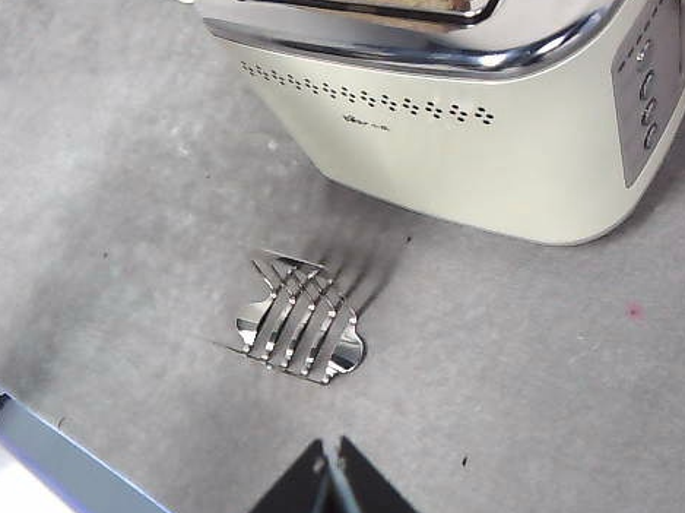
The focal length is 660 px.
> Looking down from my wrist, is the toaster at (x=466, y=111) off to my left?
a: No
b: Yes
a
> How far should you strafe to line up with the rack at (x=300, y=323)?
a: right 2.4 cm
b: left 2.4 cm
b
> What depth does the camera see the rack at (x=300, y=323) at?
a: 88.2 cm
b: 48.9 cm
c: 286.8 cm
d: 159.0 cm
b
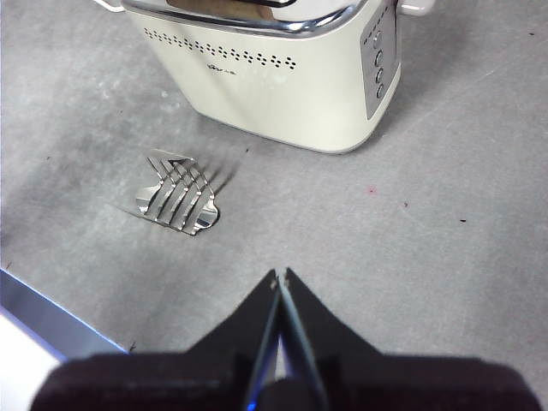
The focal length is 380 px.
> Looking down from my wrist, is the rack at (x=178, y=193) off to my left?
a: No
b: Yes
b
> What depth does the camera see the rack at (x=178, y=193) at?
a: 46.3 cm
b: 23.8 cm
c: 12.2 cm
a
